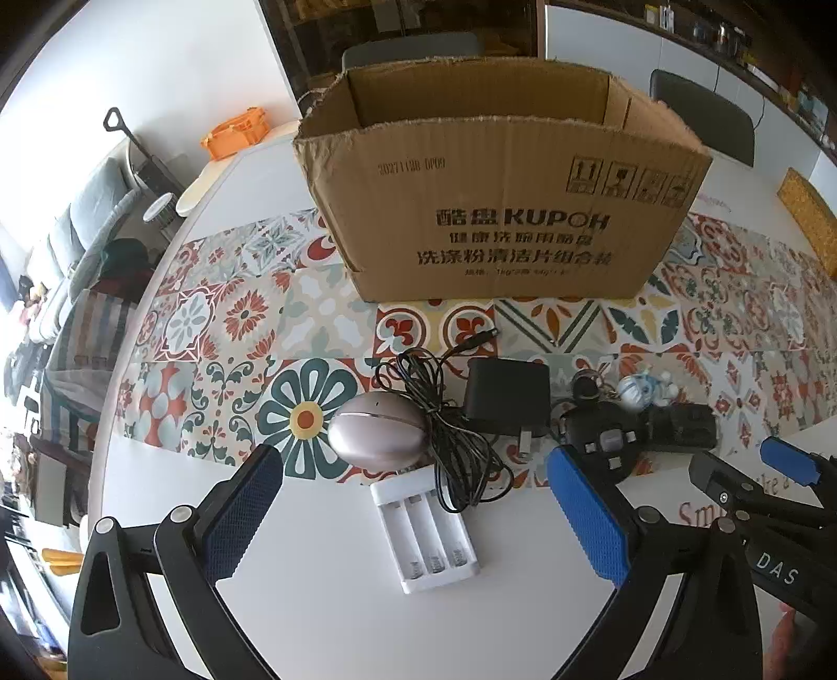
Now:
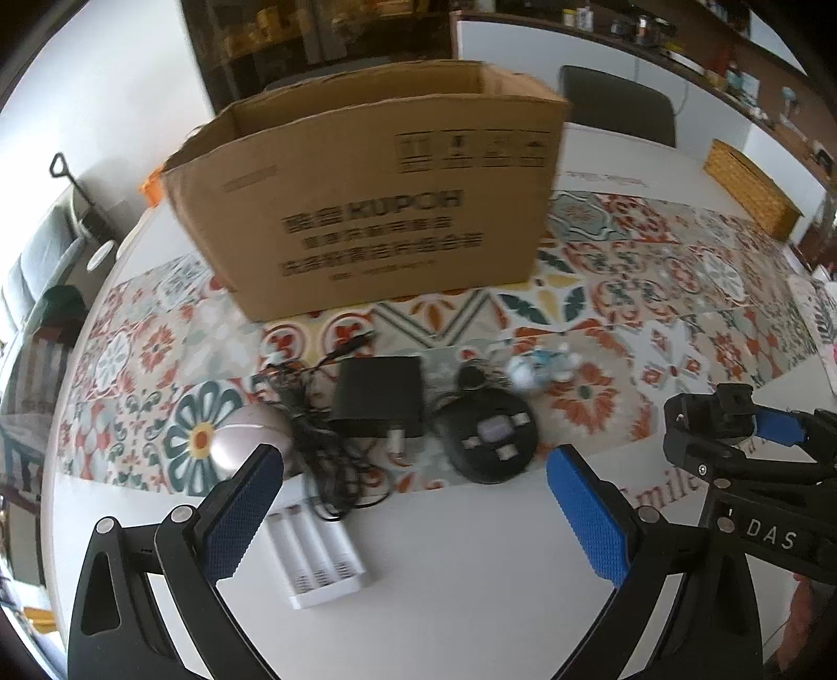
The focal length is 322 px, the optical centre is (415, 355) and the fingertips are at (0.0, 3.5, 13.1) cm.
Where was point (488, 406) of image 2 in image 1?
[606, 419]
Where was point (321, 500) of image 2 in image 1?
[447, 492]
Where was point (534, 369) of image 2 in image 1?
[642, 392]
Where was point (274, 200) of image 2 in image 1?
[430, 191]
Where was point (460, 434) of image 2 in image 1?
[581, 441]
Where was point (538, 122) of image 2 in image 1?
[688, 170]
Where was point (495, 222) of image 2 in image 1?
[627, 247]
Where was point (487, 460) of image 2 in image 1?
[599, 467]
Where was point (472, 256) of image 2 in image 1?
[598, 272]
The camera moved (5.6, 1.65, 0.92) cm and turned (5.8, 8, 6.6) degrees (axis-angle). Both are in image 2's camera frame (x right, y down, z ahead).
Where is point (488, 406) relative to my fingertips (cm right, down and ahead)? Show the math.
Match in image 1: (606, 419)
Lens distortion: too large to triangulate
Estimated depth ≈ 16.8 cm
Right of the camera ≈ 4.0 cm
Down from the camera ≈ 2.7 cm
Offset = (right, down, depth) - fingertips = (4.0, 2.7, 16.8) - (0.0, 3.5, 13.1) = (4.0, -0.8, 3.7) cm
Between the fingers? no
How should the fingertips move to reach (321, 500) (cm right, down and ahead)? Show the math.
Match in image 1: (447, 492)
Lens distortion: too large to triangulate
Estimated depth ≈ 15.2 cm
Right of the camera ≈ -4.9 cm
Down from the camera ≈ 7.6 cm
Offset = (right, down, depth) - fingertips = (-4.9, 7.6, 15.2) - (0.0, 3.5, 13.1) = (-4.9, 4.1, 2.1) cm
Between the fingers? no
